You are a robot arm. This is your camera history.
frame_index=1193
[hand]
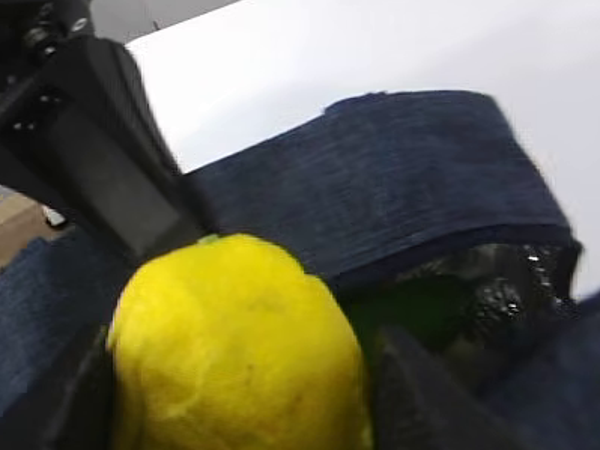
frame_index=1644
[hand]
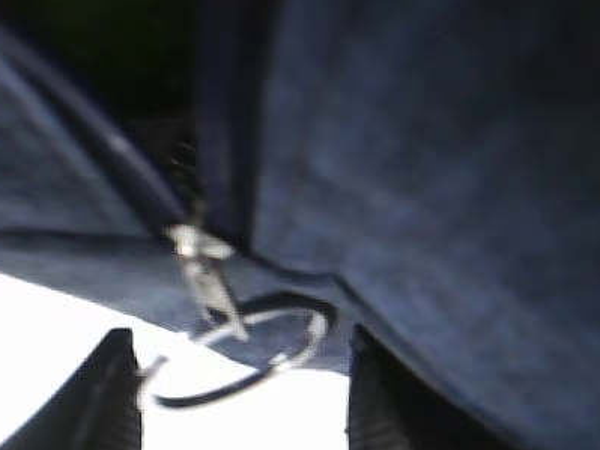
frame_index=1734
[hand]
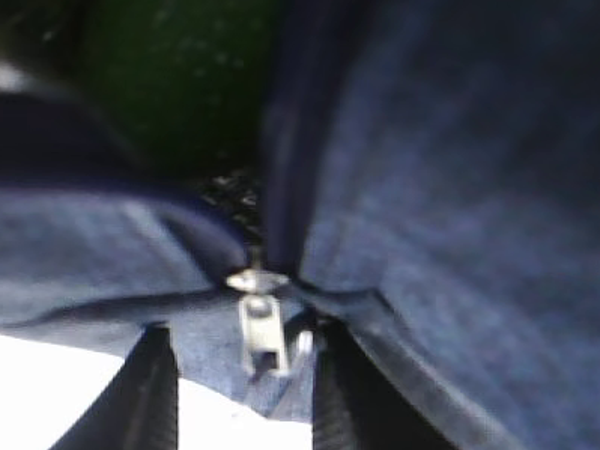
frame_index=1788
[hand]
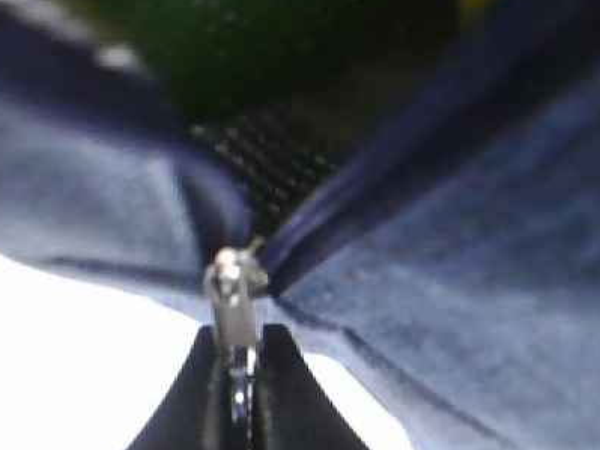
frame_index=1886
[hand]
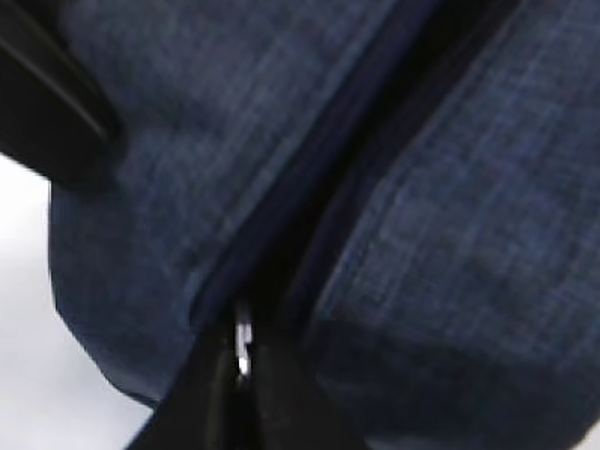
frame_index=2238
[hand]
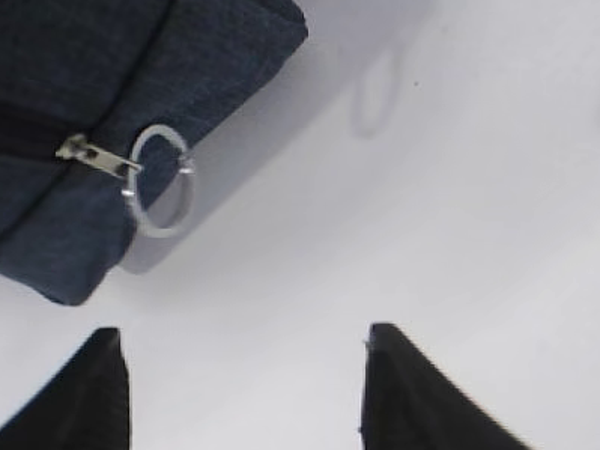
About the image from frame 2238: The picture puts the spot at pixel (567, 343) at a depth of 0.233 m.
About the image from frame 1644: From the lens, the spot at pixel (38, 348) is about 0.209 m away.
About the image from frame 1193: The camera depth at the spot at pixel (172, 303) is 0.109 m.
